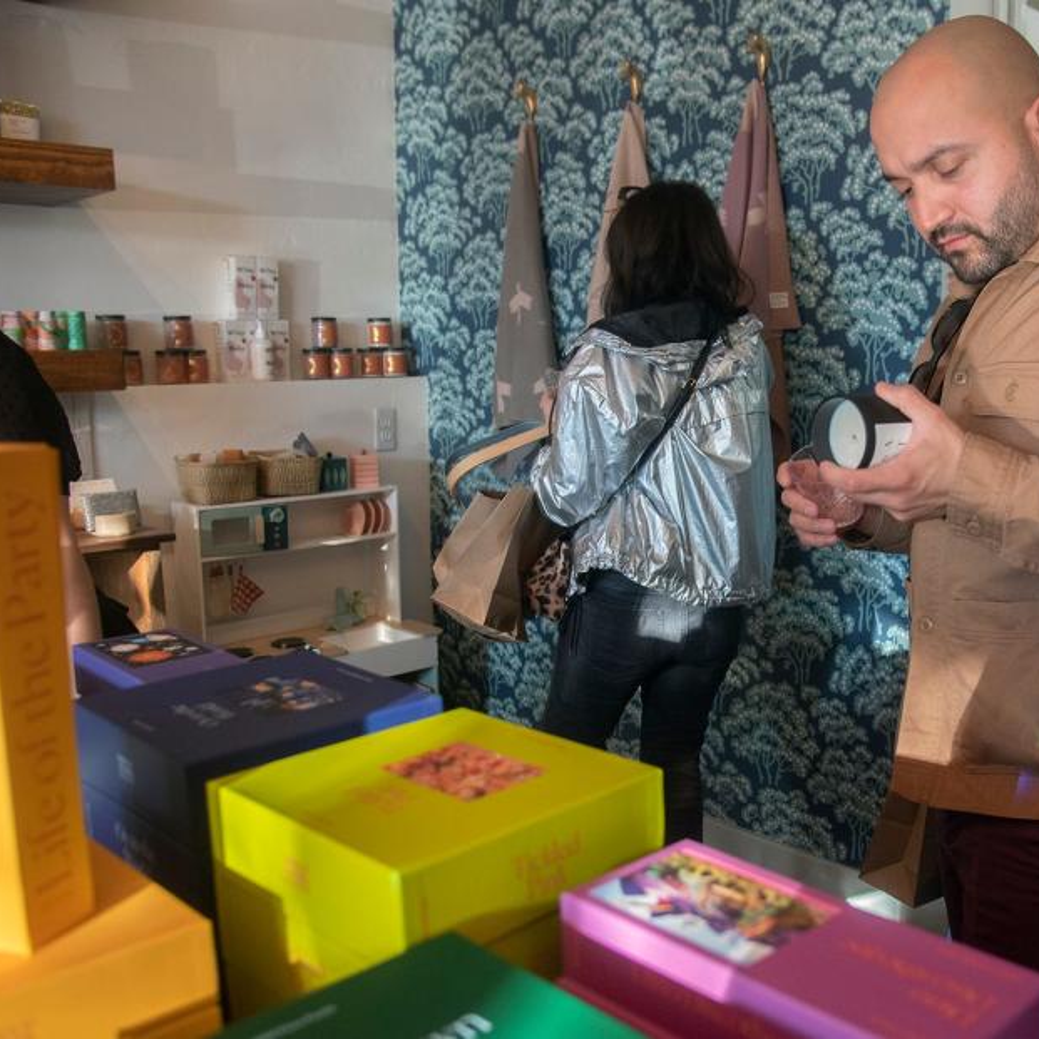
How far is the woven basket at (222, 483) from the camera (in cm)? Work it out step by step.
Opposite edges: (177, 478), (257, 478)
True span ≈ 22.0 cm
Span in the image = 257 - 177 = 80 px
Focal length ≈ 1110 px
Distance from the camera = focal length · true span / span in the image = 1110 · 22.0 / 80 = 305.2 cm
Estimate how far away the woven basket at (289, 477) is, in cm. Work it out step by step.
Opposite edges: (259, 474), (321, 474)
True span ≈ 17.8 cm
Span in the image = 321 - 259 = 62 px
Distance from the camera = focal length · true span / span in the image = 1110 · 17.8 / 62 = 318.7 cm
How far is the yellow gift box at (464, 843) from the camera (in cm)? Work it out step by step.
Opposite edges: (214, 886), (664, 811)
True span ≈ 30.0 cm
Span in the image = √((664 - 214)² + (886 - 811)²) = 456 px
Distance from the camera = focal length · true span / span in the image = 1110 · 30.0 / 456 = 73.0 cm
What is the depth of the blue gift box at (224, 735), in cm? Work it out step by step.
Opposite edges: (77, 705), (441, 707)
True span ≈ 29.8 cm
Span in the image = √((441 - 77)² + (707 - 705)²) = 364 px
Distance from the camera = focal length · true span / span in the image = 1110 · 29.8 / 364 = 90.9 cm
